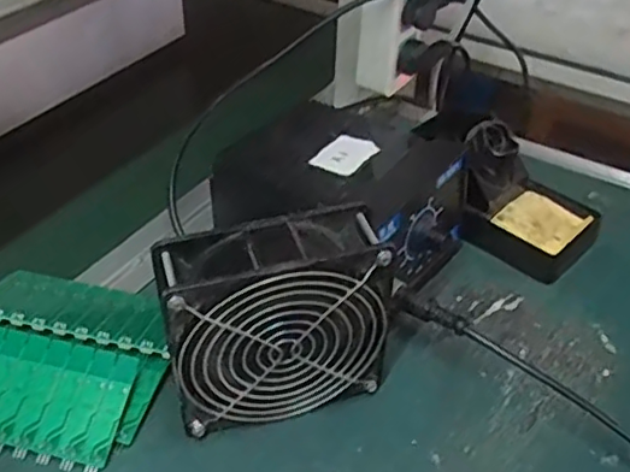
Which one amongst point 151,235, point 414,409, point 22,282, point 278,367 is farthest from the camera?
point 151,235

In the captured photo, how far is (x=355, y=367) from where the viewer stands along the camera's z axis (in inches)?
15.98

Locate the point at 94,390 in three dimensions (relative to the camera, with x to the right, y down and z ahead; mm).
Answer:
(-127, 89, 405)

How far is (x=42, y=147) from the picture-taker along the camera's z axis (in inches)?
31.96

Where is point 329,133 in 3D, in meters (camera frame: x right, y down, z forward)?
(0.010, -0.072, 0.491)

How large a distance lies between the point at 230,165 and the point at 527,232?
0.720 feet

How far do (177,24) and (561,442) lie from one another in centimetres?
55.3

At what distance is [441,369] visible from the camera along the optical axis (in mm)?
447

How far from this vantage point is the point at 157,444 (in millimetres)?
400

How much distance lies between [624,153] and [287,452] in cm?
60.7

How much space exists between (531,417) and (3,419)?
308mm

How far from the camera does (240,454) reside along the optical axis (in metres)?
0.397

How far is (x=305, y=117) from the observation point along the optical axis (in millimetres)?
518

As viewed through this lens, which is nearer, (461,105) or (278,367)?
(278,367)

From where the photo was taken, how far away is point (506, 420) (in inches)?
16.63

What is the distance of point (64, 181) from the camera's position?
2.740 ft

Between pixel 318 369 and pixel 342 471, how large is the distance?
0.057 meters

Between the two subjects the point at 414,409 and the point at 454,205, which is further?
the point at 454,205

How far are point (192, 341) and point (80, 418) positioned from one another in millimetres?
98

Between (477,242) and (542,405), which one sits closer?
(542,405)

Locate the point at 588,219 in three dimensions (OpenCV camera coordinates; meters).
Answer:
(0.202, -0.012, 0.526)

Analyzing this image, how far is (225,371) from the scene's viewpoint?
1.224 feet

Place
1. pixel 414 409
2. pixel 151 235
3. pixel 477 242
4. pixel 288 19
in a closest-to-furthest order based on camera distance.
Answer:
pixel 414 409
pixel 477 242
pixel 151 235
pixel 288 19
